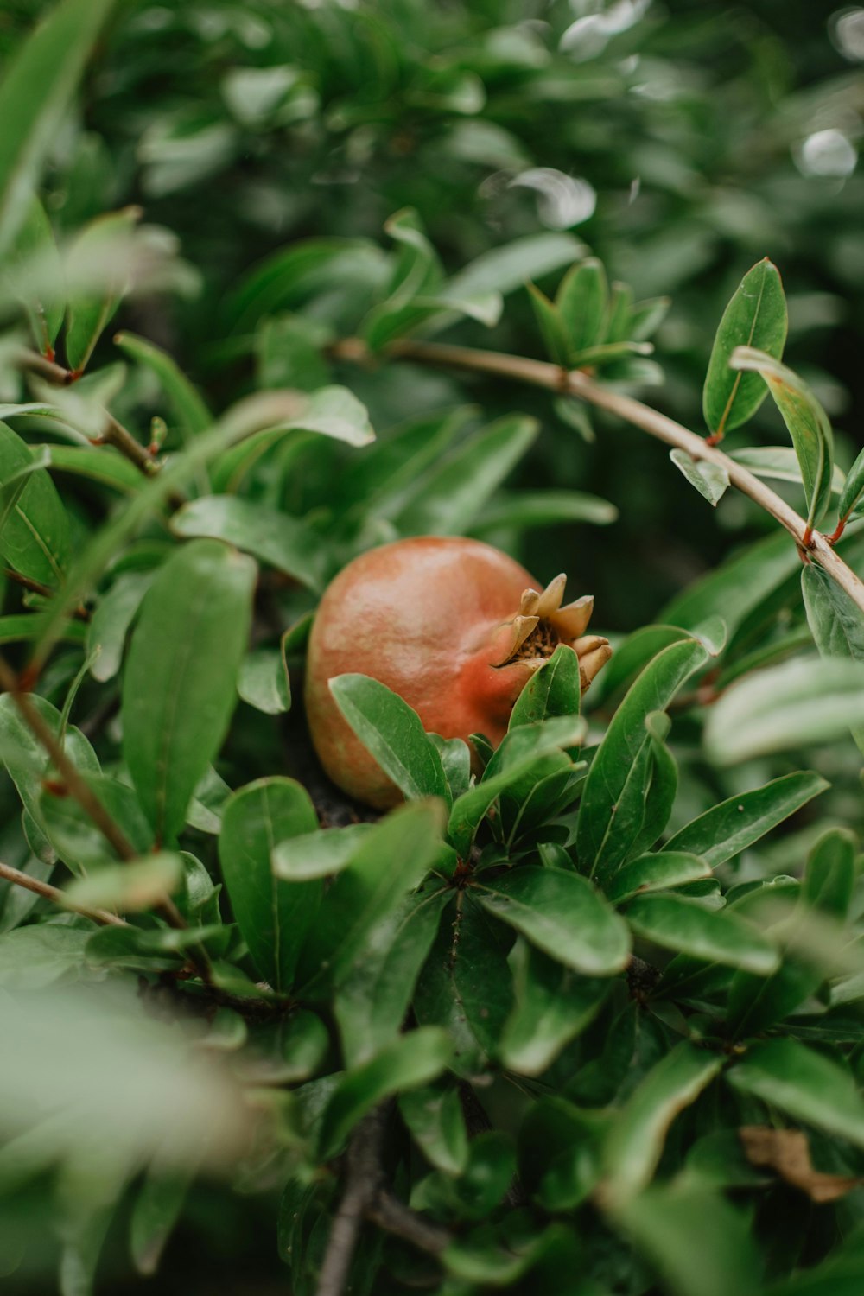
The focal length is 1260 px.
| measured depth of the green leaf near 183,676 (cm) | 29 |
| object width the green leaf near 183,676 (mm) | 25 |
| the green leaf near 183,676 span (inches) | 3 |
